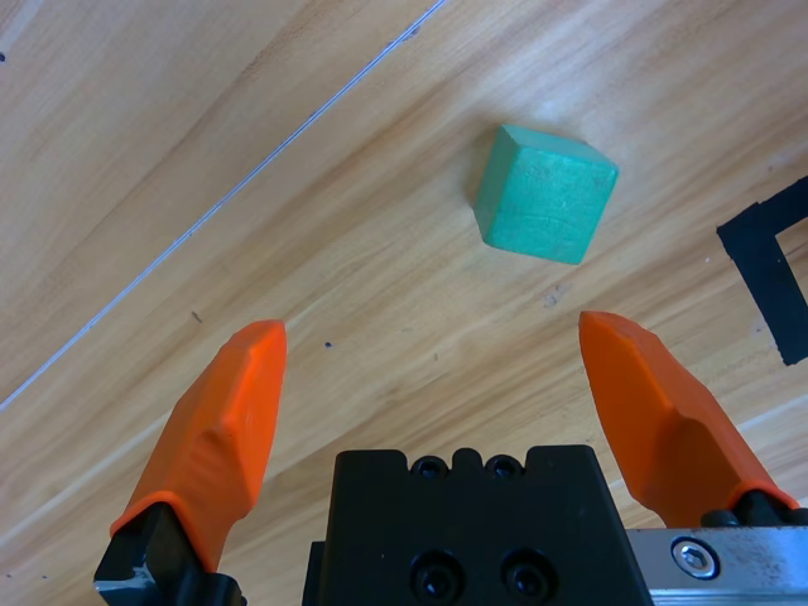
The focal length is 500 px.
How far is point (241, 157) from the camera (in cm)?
21.9
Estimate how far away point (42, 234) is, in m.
0.239
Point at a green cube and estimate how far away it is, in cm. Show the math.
Position in the image: (546, 190)
Opposite edges: (482, 181), (603, 211)
Size in the image = sqrt((603 - 482)**2 + (211 - 181)**2) = 125 px
Actual size ~ 5.0 cm
Depth = focal length * actual size / size in the image = 500 * 5.0 / 125 = 20.0 cm
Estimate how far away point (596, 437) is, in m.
0.300
